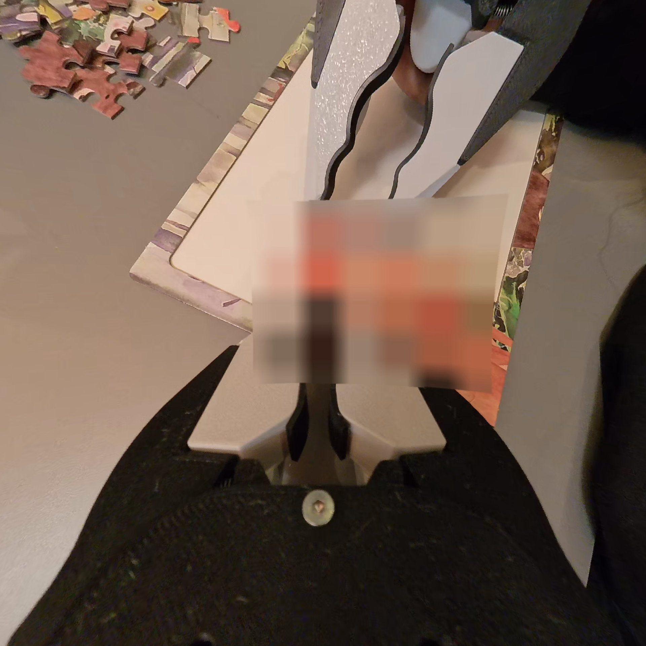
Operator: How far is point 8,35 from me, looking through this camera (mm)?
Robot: 160 mm
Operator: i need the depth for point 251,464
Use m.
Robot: 0.060 m
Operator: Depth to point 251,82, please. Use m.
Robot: 0.186 m
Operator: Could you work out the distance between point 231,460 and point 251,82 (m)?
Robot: 0.233 m
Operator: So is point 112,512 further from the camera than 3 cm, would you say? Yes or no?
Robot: yes
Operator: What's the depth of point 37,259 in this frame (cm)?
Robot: 13.8 cm
